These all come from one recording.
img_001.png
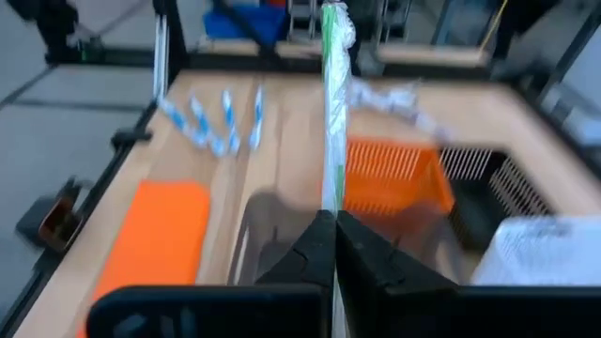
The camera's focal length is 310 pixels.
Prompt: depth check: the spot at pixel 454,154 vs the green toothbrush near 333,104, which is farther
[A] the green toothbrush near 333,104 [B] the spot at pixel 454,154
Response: [B] the spot at pixel 454,154

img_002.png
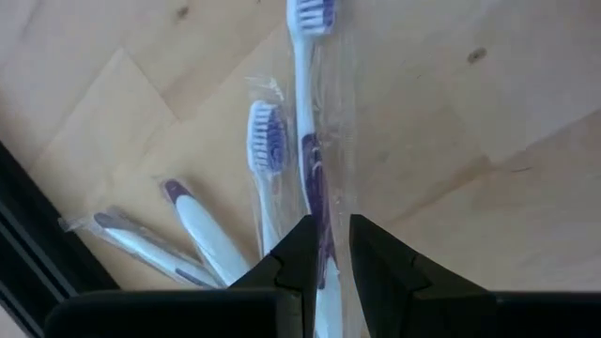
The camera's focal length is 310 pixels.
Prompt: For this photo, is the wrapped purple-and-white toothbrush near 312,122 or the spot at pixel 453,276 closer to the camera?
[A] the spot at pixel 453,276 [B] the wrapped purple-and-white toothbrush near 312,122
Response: [A] the spot at pixel 453,276

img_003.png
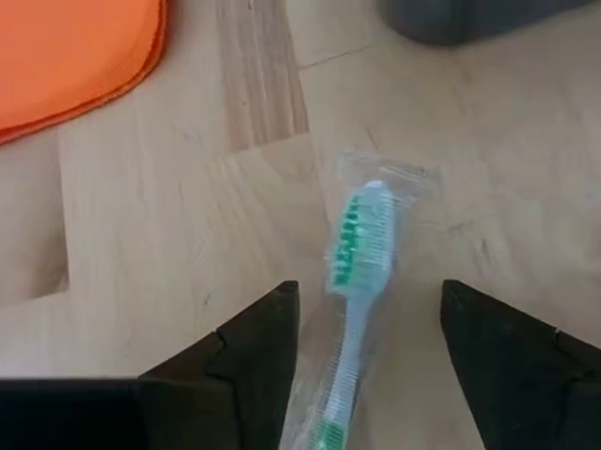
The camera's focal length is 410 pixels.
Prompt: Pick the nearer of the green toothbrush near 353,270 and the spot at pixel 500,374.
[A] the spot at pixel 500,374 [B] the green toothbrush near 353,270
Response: [A] the spot at pixel 500,374

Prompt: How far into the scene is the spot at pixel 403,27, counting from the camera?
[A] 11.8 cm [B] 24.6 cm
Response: [A] 11.8 cm

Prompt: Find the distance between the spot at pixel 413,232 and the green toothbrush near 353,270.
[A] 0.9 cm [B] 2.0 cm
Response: [B] 2.0 cm

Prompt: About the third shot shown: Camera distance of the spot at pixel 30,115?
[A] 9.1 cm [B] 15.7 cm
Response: [B] 15.7 cm

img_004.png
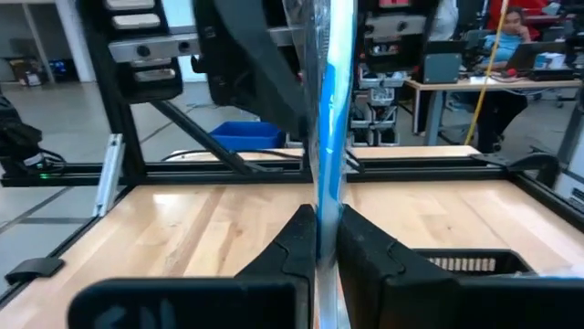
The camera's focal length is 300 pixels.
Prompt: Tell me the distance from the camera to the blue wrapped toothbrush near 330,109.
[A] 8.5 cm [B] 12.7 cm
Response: [A] 8.5 cm

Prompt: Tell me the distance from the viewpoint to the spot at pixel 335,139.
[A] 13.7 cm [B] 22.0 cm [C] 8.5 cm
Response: [C] 8.5 cm

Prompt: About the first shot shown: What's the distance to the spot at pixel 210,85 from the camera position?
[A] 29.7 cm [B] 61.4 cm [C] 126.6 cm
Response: [B] 61.4 cm

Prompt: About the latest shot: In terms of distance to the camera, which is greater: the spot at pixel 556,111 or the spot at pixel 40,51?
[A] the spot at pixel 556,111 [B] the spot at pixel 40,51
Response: [B] the spot at pixel 40,51

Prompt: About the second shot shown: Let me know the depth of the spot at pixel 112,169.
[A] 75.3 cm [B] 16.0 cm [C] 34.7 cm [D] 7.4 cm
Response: [B] 16.0 cm

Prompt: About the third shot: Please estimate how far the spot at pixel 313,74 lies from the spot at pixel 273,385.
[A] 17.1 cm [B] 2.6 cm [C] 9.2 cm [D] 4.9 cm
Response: [C] 9.2 cm

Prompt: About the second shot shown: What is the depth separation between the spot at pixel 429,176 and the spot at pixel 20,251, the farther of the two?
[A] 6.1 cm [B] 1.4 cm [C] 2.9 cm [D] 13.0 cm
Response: [A] 6.1 cm

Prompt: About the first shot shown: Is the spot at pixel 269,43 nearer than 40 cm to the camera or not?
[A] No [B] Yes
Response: [A] No

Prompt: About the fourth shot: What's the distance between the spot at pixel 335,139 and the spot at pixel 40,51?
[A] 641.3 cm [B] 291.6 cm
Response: [A] 641.3 cm

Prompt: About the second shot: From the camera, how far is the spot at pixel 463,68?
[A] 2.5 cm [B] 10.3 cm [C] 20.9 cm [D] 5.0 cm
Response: [B] 10.3 cm

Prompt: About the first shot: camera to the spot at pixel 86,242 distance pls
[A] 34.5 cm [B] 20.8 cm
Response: [A] 34.5 cm

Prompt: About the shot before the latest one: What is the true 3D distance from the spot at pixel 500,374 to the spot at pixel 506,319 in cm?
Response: 1.1 cm

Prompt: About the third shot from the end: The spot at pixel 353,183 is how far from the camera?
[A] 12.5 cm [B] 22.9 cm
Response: [A] 12.5 cm

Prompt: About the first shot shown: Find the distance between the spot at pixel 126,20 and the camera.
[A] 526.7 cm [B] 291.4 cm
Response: [B] 291.4 cm

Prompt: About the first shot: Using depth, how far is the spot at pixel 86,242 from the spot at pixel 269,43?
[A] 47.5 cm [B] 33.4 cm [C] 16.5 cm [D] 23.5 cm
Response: [A] 47.5 cm

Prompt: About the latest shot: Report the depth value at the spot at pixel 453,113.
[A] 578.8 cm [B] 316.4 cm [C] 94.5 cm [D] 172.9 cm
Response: [B] 316.4 cm

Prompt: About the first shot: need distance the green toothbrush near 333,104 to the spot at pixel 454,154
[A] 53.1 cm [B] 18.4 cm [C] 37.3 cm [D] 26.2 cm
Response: [C] 37.3 cm

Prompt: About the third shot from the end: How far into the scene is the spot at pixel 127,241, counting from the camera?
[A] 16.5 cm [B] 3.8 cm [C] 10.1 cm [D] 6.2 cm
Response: [A] 16.5 cm

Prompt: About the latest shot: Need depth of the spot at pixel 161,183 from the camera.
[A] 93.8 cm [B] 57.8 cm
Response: [B] 57.8 cm

